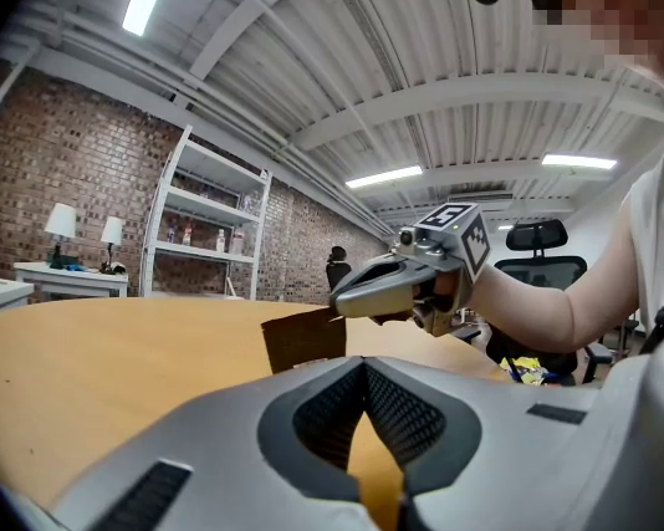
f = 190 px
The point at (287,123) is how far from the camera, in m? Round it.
2.22 m
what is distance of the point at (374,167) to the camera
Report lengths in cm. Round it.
309 cm
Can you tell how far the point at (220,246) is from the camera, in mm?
1564 mm
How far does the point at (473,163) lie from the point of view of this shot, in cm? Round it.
241 cm
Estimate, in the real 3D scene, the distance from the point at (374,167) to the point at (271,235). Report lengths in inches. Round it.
84 in
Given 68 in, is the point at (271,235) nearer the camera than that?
No
